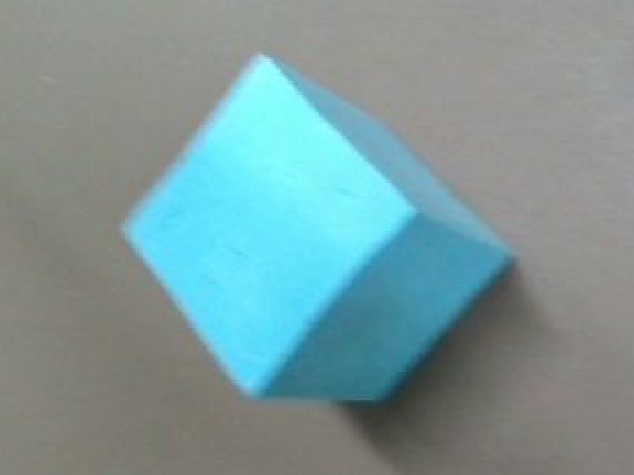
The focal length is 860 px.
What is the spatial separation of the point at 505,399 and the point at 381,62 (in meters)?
0.114

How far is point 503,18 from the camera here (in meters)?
0.252

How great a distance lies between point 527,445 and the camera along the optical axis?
223 millimetres

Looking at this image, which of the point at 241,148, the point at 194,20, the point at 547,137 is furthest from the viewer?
the point at 194,20

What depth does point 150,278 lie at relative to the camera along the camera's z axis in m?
0.312

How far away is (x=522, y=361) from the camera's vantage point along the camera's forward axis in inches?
8.99

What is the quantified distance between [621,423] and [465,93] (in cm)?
10.7

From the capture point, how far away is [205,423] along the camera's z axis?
0.287 m

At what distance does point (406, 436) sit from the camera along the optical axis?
245 millimetres

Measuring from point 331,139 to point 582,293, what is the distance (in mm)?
80

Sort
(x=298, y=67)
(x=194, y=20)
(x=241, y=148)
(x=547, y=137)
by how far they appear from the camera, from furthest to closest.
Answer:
(x=194, y=20) > (x=298, y=67) > (x=547, y=137) > (x=241, y=148)

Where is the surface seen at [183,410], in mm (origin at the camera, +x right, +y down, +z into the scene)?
(-43, 58, 293)

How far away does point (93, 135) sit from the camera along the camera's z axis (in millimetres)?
343

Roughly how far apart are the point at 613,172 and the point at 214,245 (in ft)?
0.350

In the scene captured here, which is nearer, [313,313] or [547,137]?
[313,313]

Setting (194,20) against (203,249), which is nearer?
(203,249)

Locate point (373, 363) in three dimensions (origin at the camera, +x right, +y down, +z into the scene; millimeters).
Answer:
(15, 34, 228)

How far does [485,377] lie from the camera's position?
23.4cm

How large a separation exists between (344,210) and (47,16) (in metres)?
0.223

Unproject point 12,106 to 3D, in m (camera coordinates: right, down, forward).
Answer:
(-0.121, -0.052, 0.373)

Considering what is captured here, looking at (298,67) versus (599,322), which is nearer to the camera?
(599,322)

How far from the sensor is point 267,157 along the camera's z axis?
8.34 inches
